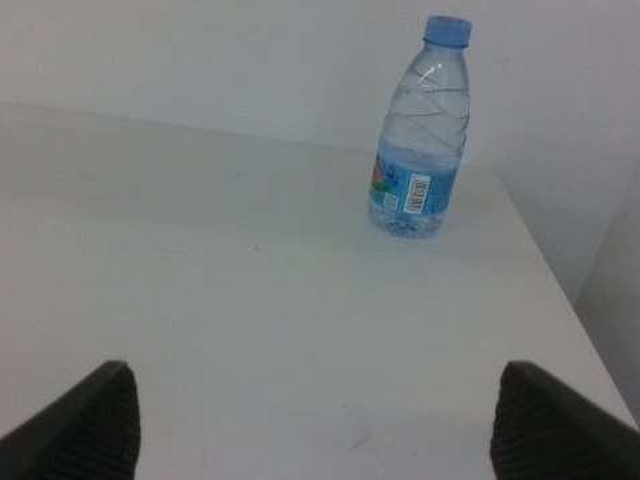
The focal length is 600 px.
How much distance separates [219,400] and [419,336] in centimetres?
13.9

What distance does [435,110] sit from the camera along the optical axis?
1.459 ft

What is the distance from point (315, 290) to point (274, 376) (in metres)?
0.09

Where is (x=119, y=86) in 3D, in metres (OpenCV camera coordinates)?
(-0.203, -0.156, 0.603)

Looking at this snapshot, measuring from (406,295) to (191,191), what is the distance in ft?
0.67

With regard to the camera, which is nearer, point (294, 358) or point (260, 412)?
point (260, 412)

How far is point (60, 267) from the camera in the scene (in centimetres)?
39.1

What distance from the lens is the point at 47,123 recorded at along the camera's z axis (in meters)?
0.58

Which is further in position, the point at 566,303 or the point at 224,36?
the point at 224,36

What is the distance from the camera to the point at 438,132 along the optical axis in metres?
0.45

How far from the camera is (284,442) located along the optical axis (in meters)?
0.30

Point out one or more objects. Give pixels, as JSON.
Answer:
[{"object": "water bottle", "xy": [423, 127]}]

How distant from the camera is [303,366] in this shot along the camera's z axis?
0.35 m

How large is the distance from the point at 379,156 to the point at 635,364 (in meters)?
0.35

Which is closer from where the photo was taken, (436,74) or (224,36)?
(436,74)

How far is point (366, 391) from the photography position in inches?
13.32

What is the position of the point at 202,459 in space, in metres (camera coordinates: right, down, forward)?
(-0.056, 0.103, 0.283)

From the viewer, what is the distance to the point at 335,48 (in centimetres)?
58.7
